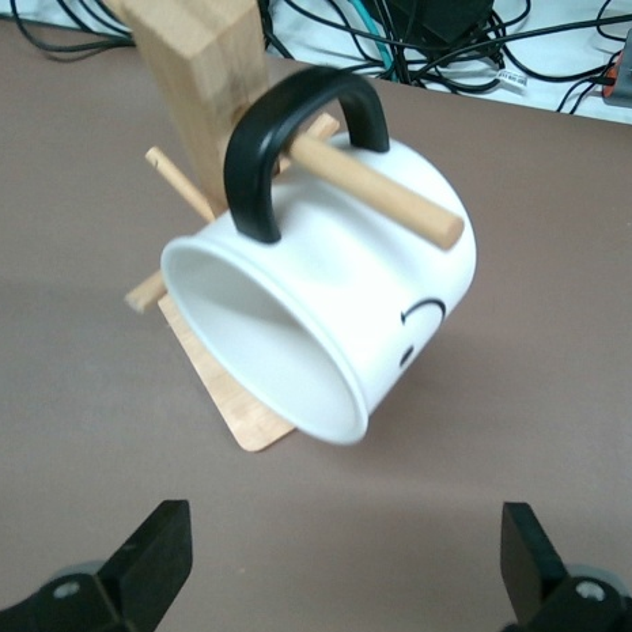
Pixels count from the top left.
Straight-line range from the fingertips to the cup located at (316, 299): 0.073 m.
